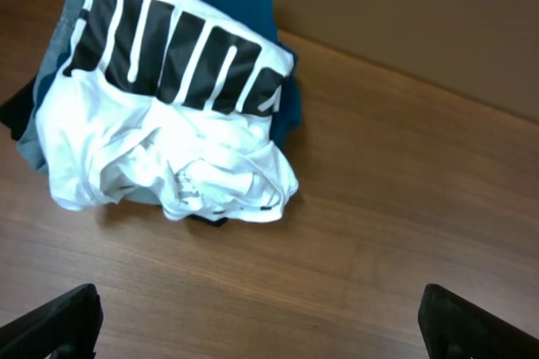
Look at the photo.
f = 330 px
[INFO] the white T-shirt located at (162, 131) forward separation from fingertips along the gripper's pointing direction: 21.9 cm
[INFO] the white garment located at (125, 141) left or right of hand: left
[INFO] the white T-shirt lateral side relative to the gripper: left
[INFO] viewer distance to the white garment: 28.2 cm
